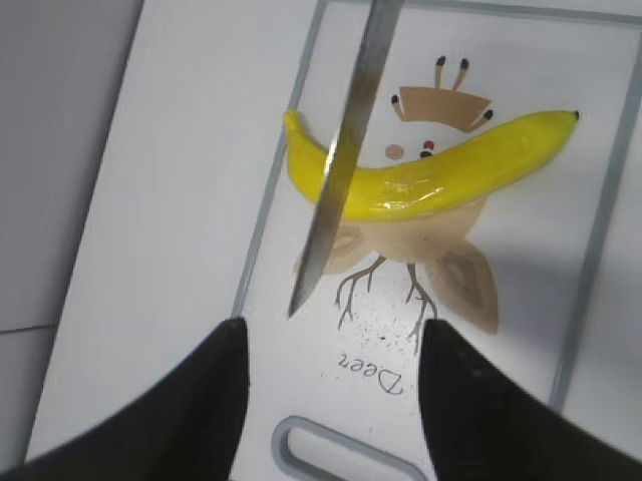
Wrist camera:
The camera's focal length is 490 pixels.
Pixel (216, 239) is 0.000 metres above the tabletop.
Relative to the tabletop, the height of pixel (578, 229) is 0.000 metres.
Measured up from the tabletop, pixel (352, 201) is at 0.036 metres.
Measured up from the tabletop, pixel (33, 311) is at 0.022 metres.
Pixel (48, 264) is 0.018 metres above the tabletop.
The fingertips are 0.216 metres off the tabletop.
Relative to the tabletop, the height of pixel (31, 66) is 0.074 metres.
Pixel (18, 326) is 0.033 metres above the tabletop.
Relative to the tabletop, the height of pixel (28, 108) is 0.068 metres.
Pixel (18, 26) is 0.091 metres above the tabletop.
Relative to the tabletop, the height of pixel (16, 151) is 0.070 metres.
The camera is 0.332 metres above the tabletop.
